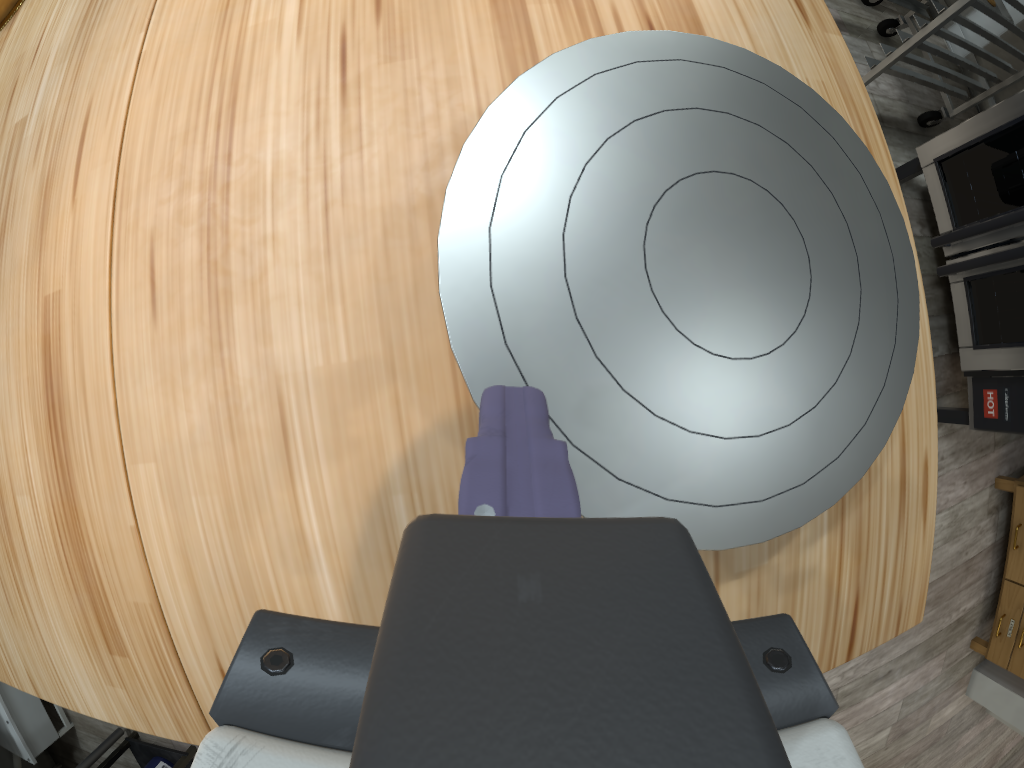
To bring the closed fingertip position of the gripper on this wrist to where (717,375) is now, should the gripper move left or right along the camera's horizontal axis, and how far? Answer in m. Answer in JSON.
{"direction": "right", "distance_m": 0.101}

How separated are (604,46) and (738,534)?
276 millimetres

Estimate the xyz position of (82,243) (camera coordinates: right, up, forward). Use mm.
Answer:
(-415, 136, 320)

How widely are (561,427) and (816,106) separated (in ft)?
0.850

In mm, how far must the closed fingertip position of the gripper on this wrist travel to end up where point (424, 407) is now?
176

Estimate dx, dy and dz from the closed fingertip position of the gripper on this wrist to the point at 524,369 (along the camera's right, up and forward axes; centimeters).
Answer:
(0.6, 1.5, 5.1)

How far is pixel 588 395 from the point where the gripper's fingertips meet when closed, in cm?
6.3

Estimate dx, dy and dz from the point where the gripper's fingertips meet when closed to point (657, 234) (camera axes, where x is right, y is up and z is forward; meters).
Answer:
(0.071, 0.082, 0.053)

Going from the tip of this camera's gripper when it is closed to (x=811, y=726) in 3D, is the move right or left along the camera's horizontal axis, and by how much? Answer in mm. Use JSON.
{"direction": "right", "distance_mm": 37}

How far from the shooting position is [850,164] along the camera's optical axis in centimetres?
22.7

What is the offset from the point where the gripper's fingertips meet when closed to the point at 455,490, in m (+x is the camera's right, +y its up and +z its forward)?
(-0.040, -0.067, 0.166)

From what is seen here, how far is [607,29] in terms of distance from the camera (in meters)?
0.338

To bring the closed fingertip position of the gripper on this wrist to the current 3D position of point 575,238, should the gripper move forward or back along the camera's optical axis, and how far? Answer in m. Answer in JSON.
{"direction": "forward", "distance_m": 0.052}

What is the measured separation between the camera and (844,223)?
0.743ft

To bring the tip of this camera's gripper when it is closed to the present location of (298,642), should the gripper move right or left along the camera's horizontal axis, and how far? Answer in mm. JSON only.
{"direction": "left", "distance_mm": 29}

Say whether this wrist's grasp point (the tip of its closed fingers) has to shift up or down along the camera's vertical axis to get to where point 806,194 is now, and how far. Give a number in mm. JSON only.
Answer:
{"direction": "up", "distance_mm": 117}

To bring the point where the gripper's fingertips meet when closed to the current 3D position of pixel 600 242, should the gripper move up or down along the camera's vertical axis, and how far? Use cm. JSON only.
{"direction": "up", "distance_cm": 7.6}

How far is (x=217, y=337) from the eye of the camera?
1.073ft

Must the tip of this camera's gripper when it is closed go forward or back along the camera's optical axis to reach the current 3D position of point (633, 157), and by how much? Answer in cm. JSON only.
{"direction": "forward", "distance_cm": 5.3}

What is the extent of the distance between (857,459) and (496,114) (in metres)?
0.276
